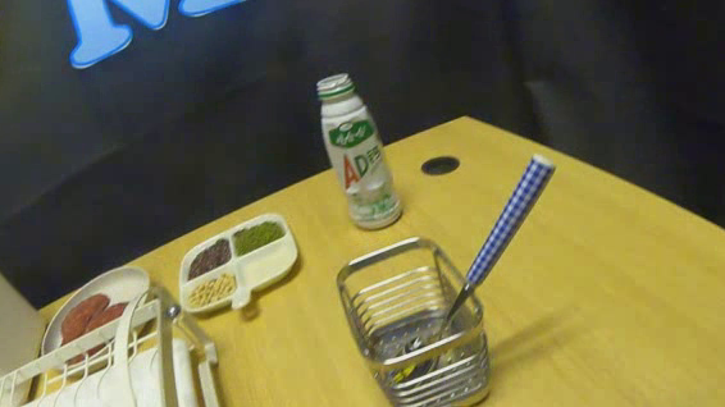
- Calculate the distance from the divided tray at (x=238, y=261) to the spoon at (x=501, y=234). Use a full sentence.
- The direct distance between the divided tray at (x=238, y=261) and the spoon at (x=501, y=234) works out to 38.5 centimeters.
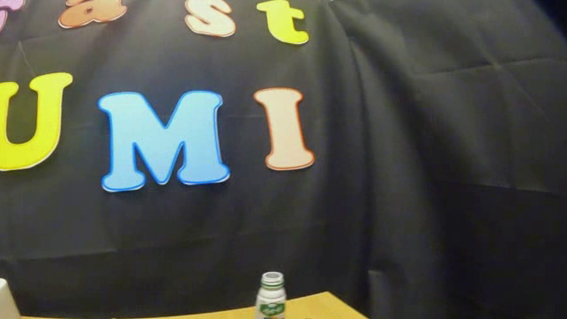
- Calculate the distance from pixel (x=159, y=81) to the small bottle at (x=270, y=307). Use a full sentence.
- The direct distance between pixel (x=159, y=81) and the small bottle at (x=270, y=307) works out to 75.3 centimeters.
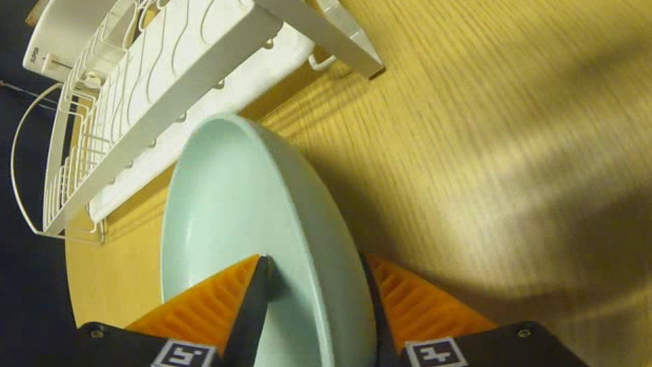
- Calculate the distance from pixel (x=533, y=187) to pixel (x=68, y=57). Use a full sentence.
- The direct distance between pixel (x=533, y=187) and pixel (x=68, y=57) works out to 57.1 centimeters.
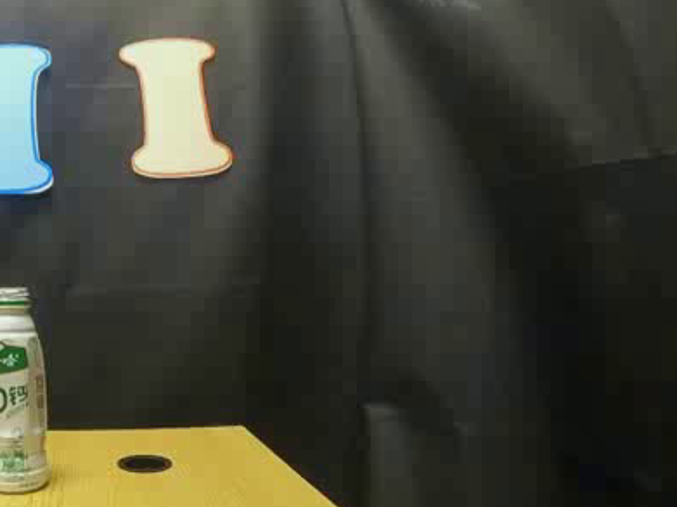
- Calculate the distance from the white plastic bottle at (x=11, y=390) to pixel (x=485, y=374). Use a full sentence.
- The direct distance between the white plastic bottle at (x=11, y=390) and pixel (x=485, y=374) works out to 63.5 centimeters.
